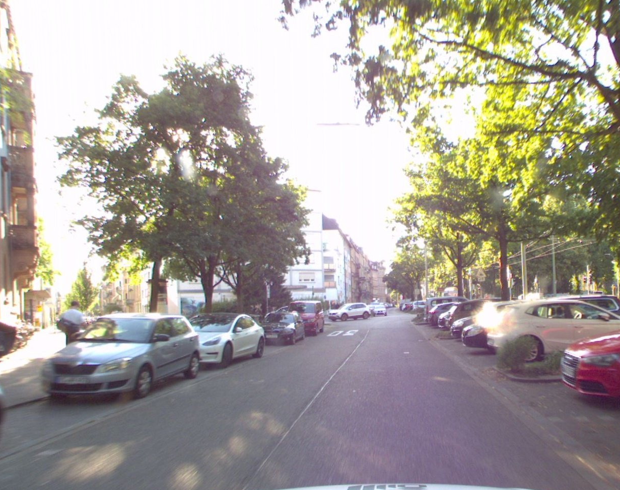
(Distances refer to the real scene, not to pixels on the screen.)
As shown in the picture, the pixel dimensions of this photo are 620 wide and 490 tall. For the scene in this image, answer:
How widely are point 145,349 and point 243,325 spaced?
6.19m

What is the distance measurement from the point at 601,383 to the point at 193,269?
117 feet

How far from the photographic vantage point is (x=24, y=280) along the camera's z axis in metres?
33.8

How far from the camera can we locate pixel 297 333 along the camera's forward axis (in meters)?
22.7

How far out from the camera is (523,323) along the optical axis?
35.3ft

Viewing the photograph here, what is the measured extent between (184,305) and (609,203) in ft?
191

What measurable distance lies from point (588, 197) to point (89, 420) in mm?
16305

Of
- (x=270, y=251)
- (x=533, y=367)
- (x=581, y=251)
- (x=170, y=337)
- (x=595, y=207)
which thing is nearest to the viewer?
(x=533, y=367)

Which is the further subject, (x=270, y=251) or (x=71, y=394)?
(x=270, y=251)

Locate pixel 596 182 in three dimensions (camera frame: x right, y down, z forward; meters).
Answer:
(9.81, -2.13, 15.80)

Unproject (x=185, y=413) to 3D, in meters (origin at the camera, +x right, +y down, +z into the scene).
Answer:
(-1.75, 2.45, 7.33)

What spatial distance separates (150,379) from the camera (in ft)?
30.7

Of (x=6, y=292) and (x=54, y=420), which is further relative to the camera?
(x=6, y=292)

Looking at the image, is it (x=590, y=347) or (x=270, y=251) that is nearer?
(x=590, y=347)

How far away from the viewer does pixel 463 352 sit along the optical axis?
1432cm

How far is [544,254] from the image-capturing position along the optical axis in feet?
199

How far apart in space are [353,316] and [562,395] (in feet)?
132

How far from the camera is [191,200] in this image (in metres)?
21.4

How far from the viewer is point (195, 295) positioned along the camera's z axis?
6743 centimetres

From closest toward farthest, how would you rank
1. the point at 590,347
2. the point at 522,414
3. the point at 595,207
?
the point at 522,414 < the point at 590,347 < the point at 595,207

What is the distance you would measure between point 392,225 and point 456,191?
43.8ft

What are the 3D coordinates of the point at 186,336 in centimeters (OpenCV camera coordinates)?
(-261, 205, 1124)

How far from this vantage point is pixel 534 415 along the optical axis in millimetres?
5716
